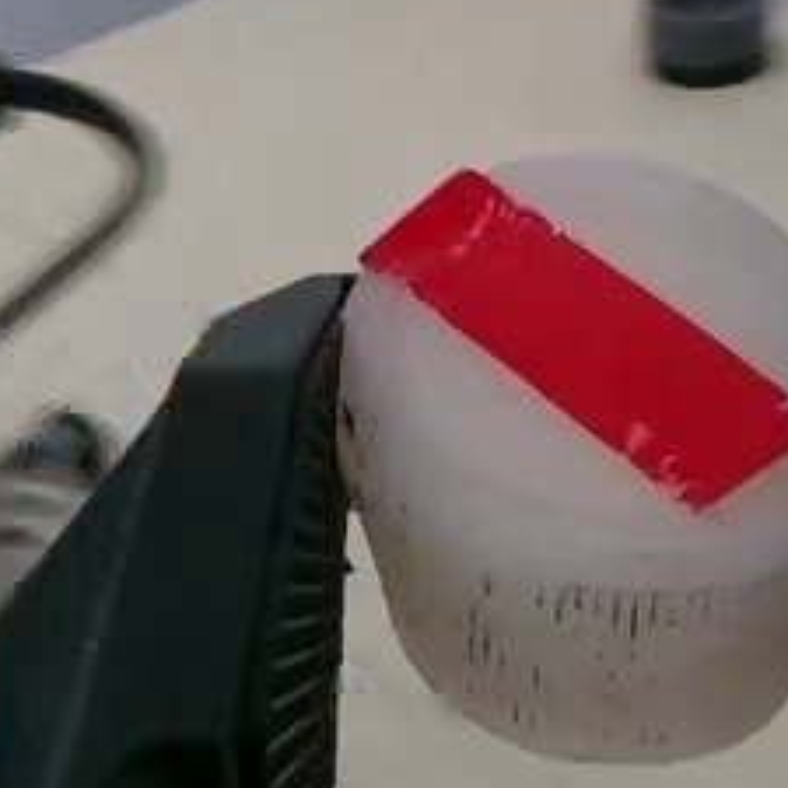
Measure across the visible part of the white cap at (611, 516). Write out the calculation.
Actual size: about 3.9 cm
Opposite edges: (611, 159), (611, 761)
Apparent size = 761 - 159 = 602 px
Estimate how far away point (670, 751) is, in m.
0.089
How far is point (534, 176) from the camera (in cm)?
9.4
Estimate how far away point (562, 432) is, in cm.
8.2
